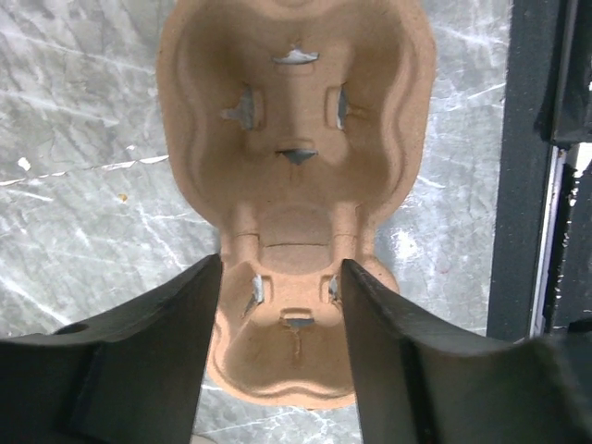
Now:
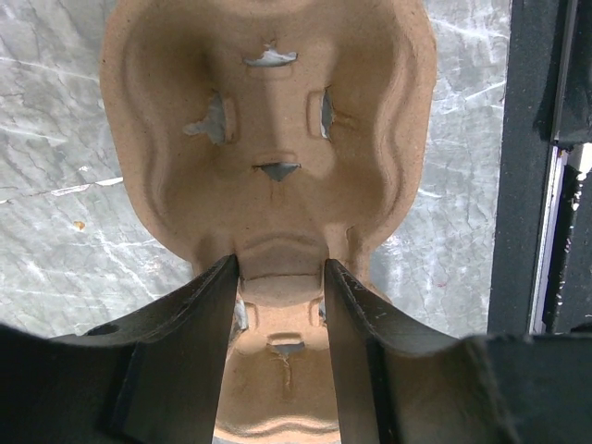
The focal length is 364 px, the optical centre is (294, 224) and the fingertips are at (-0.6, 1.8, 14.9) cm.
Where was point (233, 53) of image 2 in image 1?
[264, 51]
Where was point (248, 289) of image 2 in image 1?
[266, 254]
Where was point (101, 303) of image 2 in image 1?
[135, 270]
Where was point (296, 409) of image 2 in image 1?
[304, 375]
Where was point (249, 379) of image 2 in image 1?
[262, 347]
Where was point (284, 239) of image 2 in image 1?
[300, 211]
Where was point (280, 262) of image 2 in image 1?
[296, 232]
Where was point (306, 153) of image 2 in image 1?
[323, 141]
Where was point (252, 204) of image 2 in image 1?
[274, 183]
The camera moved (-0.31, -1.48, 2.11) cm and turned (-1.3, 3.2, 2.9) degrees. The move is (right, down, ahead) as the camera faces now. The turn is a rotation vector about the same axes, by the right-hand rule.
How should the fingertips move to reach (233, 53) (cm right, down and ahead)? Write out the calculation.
In image 1: (264, 51)
Lens distortion: small
Without the rotation = (264, 51) rotated by (1.3, -3.2, -2.9) degrees = (234, 42)
Disparity in y = 42 - 53 = -11 px
Pixels from centre = 42 - 224 = -182 px
Depth = (focal length * move down - pixels from centre * move ahead) / disparity = (364 * (-1.48) - (-182) * 2.11) / (-11) = (-538.72 - (-384.02)) / (-11) = -154.7 / (-11) = 14.1 cm
Right of the camera = (x - centre x) * depth / focal length = (233 - 294) * 14.1 / 364 = -2.4 cm
Down from the camera = (y - centre y) * depth / focal length = (53 - 224) * 14.1 / 364 = -6.6 cm
From the fingertips = (right, down, depth) - fingertips = (-2.4, -6.6, 14.1) - (-0.6, 1.8, 14.9) = (-1.8, -8.4, -0.8) cm
Is that point where the fingertips would close? no
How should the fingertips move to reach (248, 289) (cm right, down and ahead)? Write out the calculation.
In image 1: (266, 254)
Lens distortion: small
Without the rotation = (266, 254) rotated by (1.3, -3.2, -2.9) degrees = (247, 248)
Disparity in y = 248 - 289 = -41 px
Pixels from centre = 248 - 224 = 24 px
Depth = (focal length * move down - pixels from centre * move ahead) / disparity = (364 * (-1.48) - 24 * 2.11) / (-41) = (-538.72 - 50.64) / (-41) = -589.36 / (-41) = 14.4 cm
Right of the camera = (x - centre x) * depth / focal length = (248 - 294) * 14.4 / 364 = -1.8 cm
Down from the camera = (y - centre y) * depth / focal length = (289 - 224) * 14.4 / 364 = 2.6 cm
From the fingertips = (right, down, depth) - fingertips = (-1.8, 2.6, 14.4) - (-0.6, 1.8, 14.9) = (-1.2, 0.8, -0.5) cm
Is that point where the fingertips would close? yes
